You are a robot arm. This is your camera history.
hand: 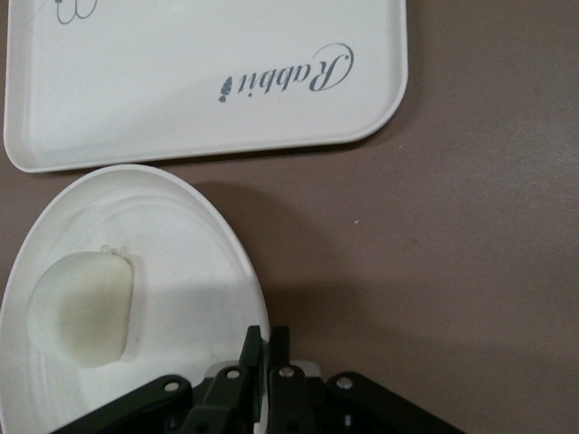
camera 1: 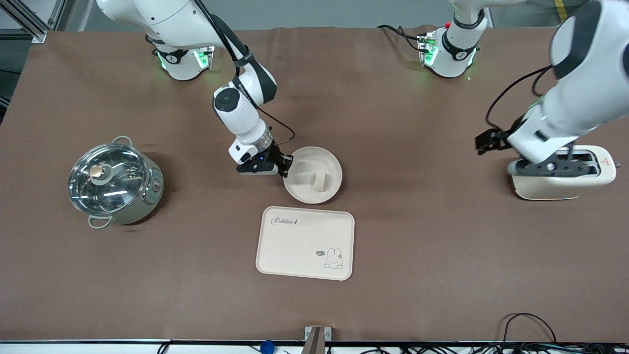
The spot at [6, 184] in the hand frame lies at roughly 11.3 in from the camera.
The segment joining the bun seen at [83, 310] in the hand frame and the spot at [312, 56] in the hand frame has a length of 7.5 in.
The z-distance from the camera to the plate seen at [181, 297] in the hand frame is 8.0 in.
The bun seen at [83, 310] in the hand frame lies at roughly 7.2 in from the camera.
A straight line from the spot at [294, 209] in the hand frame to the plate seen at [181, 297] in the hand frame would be 3.3 in long.
